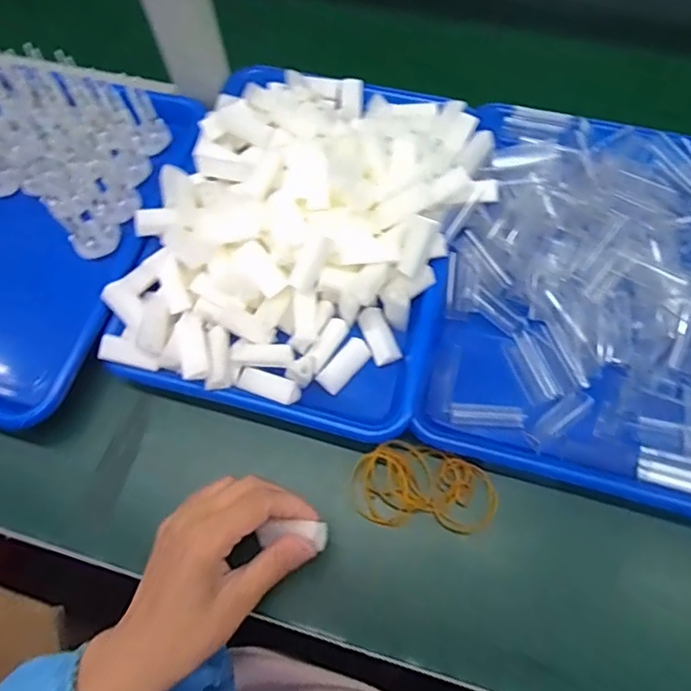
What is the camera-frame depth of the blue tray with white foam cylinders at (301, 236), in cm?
47.3
